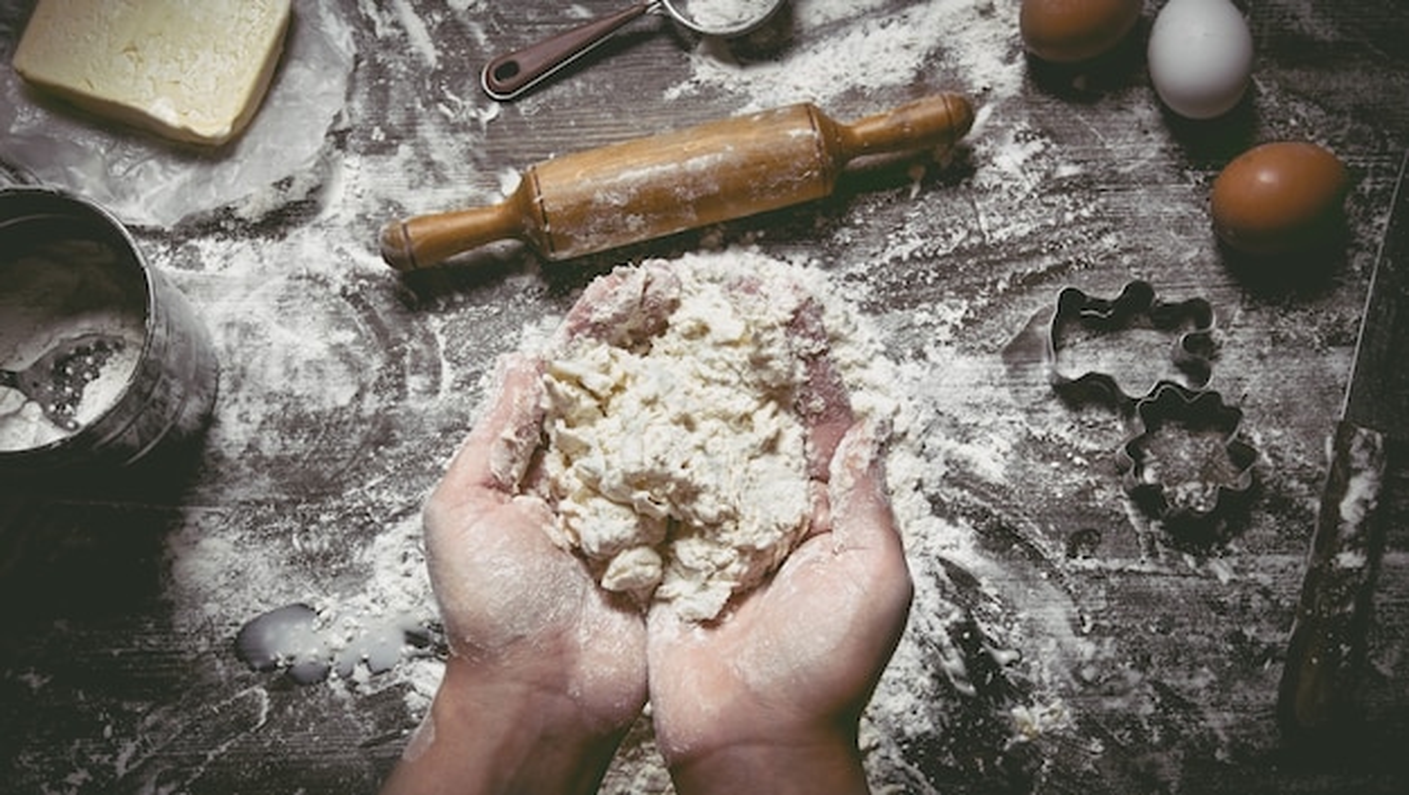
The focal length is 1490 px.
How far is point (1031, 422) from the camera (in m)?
0.636
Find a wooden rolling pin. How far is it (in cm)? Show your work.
Position in the image: (678, 181)
Edge pixels: (386, 248), (971, 113)
Size in the image = sqrt((971 - 386)^2 + (248 - 113)^2) = 600 px
Real size ≈ 24.7 cm
Distance = focal length * real size / size in the image = 1490 * 24.7 / 600 = 61.3 cm
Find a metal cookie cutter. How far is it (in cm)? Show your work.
Position in the image: (1128, 345)
Edge pixels: (1047, 352), (1212, 336)
Size in the image = sqrt((1212 - 1047)^2 + (352 - 336)^2) = 166 px
Real size ≈ 7.1 cm
Distance = focal length * real size / size in the image = 1490 * 7.1 / 166 = 63.7 cm
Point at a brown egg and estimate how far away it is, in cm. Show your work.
Position in the image: (1279, 199)
Edge pixels: (1214, 219), (1349, 179)
Size in the image = sqrt((1349 - 1214)^2 + (219 - 179)^2) = 141 px
Real size ≈ 5.7 cm
Distance = focal length * real size / size in the image = 1490 * 5.7 / 141 = 60.2 cm
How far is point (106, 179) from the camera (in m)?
0.653
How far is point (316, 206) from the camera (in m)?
0.652
